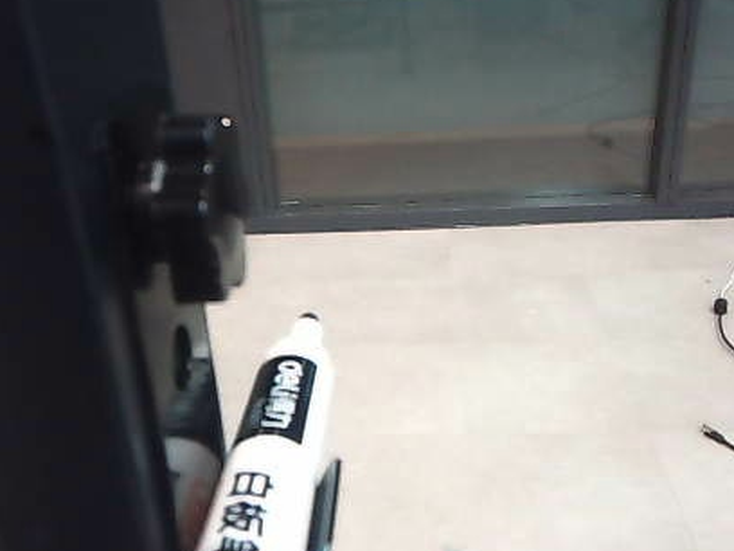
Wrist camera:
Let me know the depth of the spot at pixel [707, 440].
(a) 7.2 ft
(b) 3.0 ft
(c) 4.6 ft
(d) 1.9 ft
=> (c) 4.6 ft
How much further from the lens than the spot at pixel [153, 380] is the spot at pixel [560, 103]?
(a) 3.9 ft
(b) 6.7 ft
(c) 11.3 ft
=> (b) 6.7 ft
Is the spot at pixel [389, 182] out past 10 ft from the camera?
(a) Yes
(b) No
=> (b) No
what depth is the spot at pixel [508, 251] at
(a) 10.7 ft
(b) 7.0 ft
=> (b) 7.0 ft
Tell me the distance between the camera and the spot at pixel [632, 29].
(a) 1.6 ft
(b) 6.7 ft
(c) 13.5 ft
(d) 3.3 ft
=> (b) 6.7 ft
